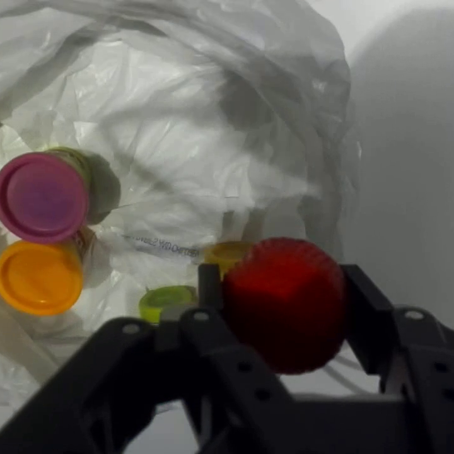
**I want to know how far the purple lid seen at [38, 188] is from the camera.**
About 25.3 cm.

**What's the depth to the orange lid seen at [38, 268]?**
About 27.2 cm.

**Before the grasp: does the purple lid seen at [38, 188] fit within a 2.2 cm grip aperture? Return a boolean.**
False

